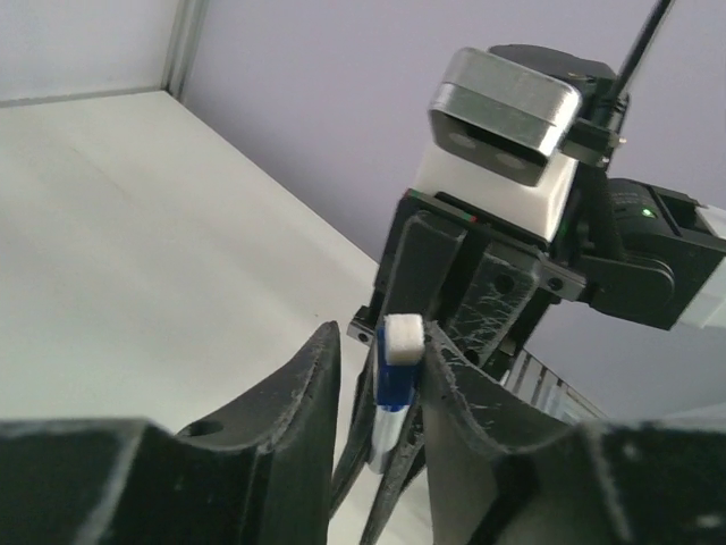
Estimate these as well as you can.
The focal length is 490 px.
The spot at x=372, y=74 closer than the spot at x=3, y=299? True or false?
False.
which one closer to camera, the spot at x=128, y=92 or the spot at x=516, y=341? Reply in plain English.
The spot at x=516, y=341 sits closer.
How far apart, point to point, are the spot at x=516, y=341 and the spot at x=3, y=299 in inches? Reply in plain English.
~17.7 inches
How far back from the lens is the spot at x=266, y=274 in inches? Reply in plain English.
Looks like 24.2 inches.
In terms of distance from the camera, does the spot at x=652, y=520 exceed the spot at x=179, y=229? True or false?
False.
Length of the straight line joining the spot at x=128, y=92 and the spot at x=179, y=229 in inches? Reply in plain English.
I get 12.9 inches.
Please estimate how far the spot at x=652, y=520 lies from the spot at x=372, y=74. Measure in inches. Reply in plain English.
I'd say 27.9 inches.
